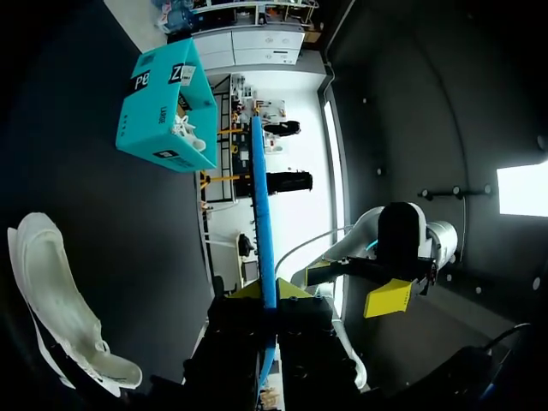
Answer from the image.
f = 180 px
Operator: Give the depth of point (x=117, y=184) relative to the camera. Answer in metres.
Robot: The depth is 0.280 metres.
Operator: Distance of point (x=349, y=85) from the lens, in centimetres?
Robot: That's 287.9 centimetres.
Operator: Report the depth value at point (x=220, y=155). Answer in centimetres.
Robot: 312.1 centimetres from the camera.
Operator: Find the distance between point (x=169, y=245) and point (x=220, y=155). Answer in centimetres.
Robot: Best guess: 289.6 centimetres.
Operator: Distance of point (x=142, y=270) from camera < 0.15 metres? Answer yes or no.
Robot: No
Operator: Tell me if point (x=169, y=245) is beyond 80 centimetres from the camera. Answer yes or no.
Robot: No
